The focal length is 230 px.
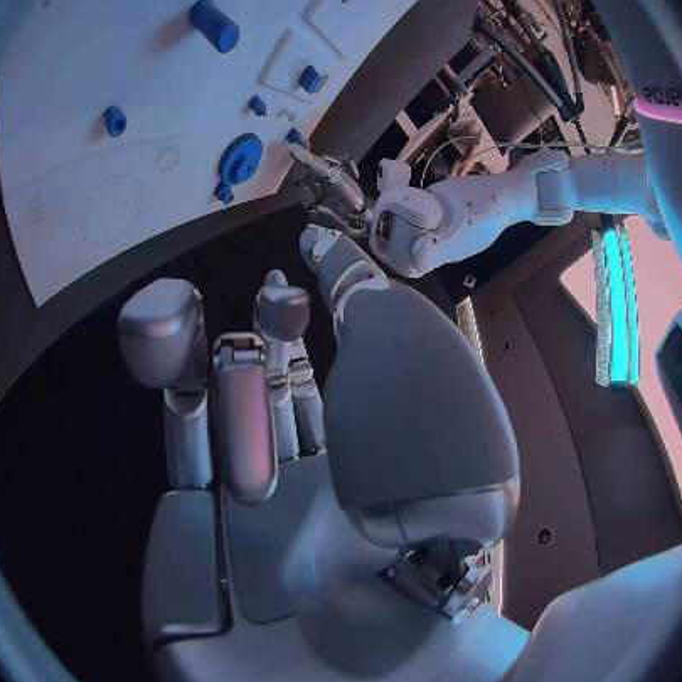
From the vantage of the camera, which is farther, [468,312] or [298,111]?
[468,312]

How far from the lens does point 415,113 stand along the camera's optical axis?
4.456 feet

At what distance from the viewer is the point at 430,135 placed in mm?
1230

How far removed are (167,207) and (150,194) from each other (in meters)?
0.035

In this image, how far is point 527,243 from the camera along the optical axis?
6.852ft

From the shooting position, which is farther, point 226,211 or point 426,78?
point 426,78

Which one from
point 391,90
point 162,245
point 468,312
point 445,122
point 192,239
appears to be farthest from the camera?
point 468,312

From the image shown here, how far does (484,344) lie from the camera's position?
1963 millimetres

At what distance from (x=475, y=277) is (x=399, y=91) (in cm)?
264.9

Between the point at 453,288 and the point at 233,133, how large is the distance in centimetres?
298.0

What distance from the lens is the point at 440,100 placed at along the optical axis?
4.014 feet

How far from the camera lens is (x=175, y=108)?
103 millimetres

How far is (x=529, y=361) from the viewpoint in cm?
142.9

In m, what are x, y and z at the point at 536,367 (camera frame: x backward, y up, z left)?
(-1.347, -0.188, -1.469)

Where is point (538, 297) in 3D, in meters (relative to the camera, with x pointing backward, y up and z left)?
(-1.659, 0.295, -1.862)

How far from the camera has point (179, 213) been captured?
20.6 cm

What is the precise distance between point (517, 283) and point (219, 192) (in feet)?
9.005

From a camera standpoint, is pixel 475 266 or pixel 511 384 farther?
pixel 475 266

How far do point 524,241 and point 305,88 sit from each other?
9.964ft

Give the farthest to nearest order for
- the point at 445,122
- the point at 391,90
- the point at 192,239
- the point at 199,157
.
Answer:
the point at 445,122, the point at 391,90, the point at 192,239, the point at 199,157

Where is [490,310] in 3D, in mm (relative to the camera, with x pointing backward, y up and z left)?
(-2141, 238, -1619)

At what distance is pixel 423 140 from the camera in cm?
122.6

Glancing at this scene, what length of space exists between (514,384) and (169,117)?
6.613 feet
